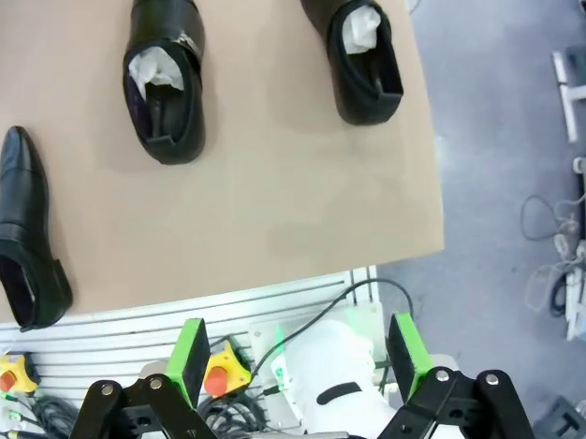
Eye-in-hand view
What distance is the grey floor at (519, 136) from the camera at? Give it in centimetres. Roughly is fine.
139 centimetres.

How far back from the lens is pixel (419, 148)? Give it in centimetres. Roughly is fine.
43 centimetres.

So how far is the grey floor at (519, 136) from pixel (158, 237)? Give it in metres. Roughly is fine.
1.68 metres.

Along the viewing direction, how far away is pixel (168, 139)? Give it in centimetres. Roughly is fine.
30 centimetres.

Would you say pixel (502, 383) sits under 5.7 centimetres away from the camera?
No.

